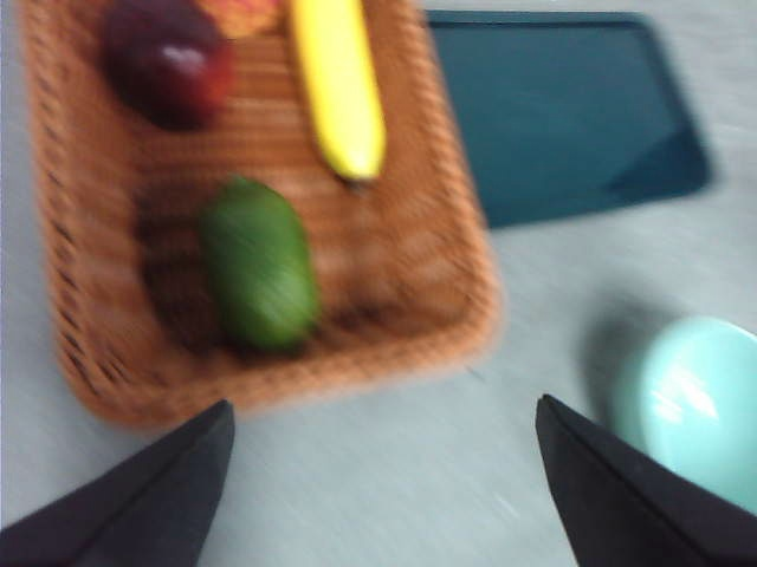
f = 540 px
Question: Do you know how far the fingertips are from the wicker basket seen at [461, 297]?
A. 0.162 m B. 0.080 m
Answer: A.

Question: Robot, how far up or down in your own frame do you need to shift to line up with the dark flat tray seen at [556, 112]?
A. 0.050 m down B. 0.050 m up
Answer: B.

Question: To center the gripper on the dark flat tray, go left or right?
A. right B. left
Answer: A.

Question: How far forward until the jaws are level with the dark flat tray?
A. 0.672 m B. 0.312 m C. 1.447 m
Answer: B.

Question: Please check if the fingers are aligned to the avocado within 0.025 m.
A. No B. Yes
Answer: A.

Question: Teleop check — nudging the hand 0.3 m forward, would it still be short of the avocado?
A. Yes B. No
Answer: B.

